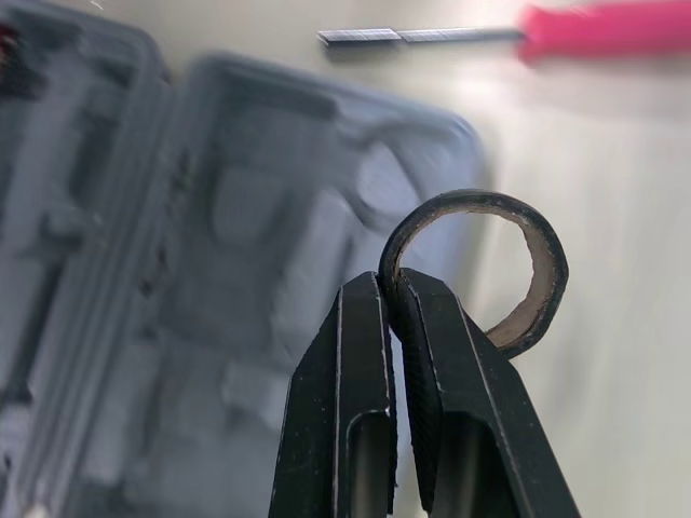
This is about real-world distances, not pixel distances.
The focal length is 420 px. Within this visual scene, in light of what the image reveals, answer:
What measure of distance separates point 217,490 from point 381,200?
0.442ft

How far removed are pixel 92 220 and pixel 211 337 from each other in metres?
0.07

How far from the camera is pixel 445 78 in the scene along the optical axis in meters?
0.18

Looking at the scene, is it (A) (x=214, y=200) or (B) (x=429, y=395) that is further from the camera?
(A) (x=214, y=200)

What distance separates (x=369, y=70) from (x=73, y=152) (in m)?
0.12

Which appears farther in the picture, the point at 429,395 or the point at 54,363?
the point at 54,363

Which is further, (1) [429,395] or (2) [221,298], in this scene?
(2) [221,298]

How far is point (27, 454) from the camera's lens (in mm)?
162

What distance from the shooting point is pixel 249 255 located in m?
0.17

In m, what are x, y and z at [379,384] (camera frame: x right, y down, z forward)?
(0.005, 0.018, 0.061)

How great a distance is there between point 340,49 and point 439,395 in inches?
6.52

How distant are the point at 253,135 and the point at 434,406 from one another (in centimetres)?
14.2

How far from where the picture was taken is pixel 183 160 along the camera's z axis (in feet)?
0.54

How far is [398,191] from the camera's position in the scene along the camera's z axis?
173 mm

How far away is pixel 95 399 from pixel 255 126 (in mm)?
123

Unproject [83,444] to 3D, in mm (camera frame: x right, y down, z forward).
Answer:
(-101, 71, 162)

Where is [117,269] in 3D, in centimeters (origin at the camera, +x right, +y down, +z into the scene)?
(-8.9, 0.4, 16.5)

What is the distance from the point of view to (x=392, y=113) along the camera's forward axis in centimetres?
17.5

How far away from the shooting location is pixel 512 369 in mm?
64

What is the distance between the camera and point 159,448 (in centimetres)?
16.6

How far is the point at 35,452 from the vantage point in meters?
0.16
